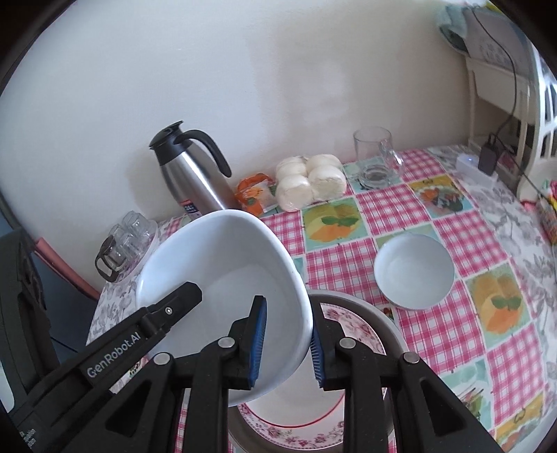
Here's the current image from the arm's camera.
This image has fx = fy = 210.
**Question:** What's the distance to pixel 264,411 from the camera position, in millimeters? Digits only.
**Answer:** 164

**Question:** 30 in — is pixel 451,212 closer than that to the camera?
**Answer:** Yep.

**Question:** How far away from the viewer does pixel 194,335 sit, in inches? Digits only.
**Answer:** 5.7

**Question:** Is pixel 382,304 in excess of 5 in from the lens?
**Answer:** Yep.

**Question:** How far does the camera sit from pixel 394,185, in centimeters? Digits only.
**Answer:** 41.8

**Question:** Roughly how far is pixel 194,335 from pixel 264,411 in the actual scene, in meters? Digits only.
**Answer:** 0.108

